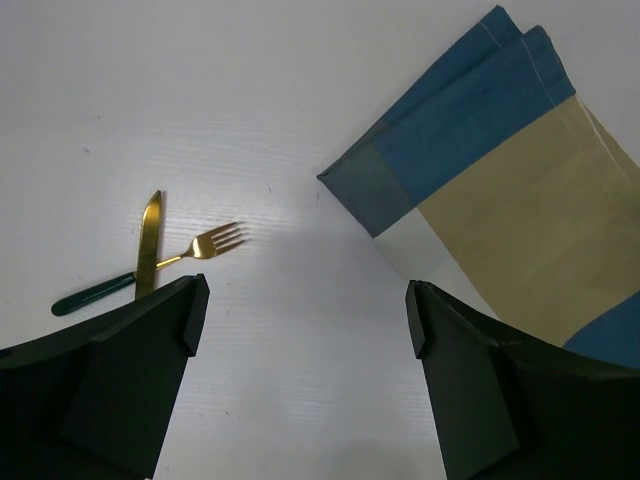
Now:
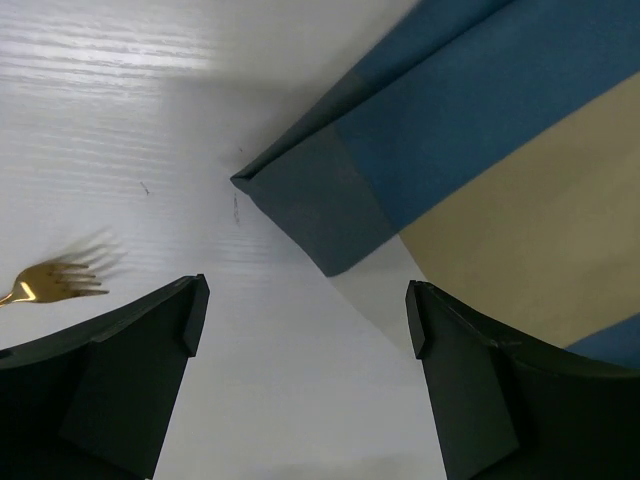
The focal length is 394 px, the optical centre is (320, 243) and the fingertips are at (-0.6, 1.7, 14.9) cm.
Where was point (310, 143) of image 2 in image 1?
[359, 153]
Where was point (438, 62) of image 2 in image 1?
[426, 108]
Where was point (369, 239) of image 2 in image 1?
[397, 210]
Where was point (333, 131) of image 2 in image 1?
[371, 147]
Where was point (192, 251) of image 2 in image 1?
[291, 226]
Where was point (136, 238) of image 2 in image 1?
[260, 218]
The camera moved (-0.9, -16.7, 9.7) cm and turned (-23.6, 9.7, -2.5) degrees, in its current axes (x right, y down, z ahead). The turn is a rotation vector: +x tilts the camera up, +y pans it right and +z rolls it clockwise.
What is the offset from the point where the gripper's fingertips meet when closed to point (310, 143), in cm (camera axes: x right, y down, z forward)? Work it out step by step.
Same point in image 1: (359, 153)
Lens distortion: small
With the camera's turn undone = (359, 153) rotated by (23.6, -9.7, 2.5) degrees = (301, -47)
Disparity in y = -47 - 143 = -190 px
Pixels from centre = -47 - 243 = -290 px
Depth = (focal length * move down - pixels from centre * move ahead) / disparity = (394 * (-16.7) - (-290) * 9.7) / (-190) = (-6579.8 - (-2813)) / (-190) = -3766.8 / (-190) = 19.8 cm
Right of the camera = (x - centre x) * depth / focal length = (310 - 320) * 19.8 / 394 = -0.5 cm
Down from the camera = (y - centre y) * depth / focal length = (143 - 243) * 19.8 / 394 = -5.0 cm
From the fingertips = (right, down, depth) - fingertips = (-0.5, -5.0, 19.8) - (-0.6, 1.7, 14.9) = (0.1, -6.7, 4.9) cm
Would closing now pinch that exact spot? no
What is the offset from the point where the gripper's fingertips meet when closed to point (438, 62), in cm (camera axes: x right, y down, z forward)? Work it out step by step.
Same point in image 1: (426, 108)
Lens distortion: small
With the camera's turn undone = (426, 108) rotated by (23.6, -9.7, 2.5) degrees = (386, -103)
Disparity in y = -103 - 62 = -165 px
Pixels from centre = -103 - 243 = -346 px
Depth = (focal length * move down - pixels from centre * move ahead) / disparity = (394 * (-16.7) - (-346) * 9.7) / (-165) = (-6579.8 - (-3356.2)) / (-165) = -3223.6 / (-165) = 19.5 cm
Right of the camera: about 5.9 cm
Down from the camera: about -9.1 cm
From the fingertips = (right, down, depth) - fingertips = (5.9, -9.1, 19.5) - (-0.6, 1.7, 14.9) = (6.5, -10.8, 4.6) cm
Would closing now pinch that exact spot? no
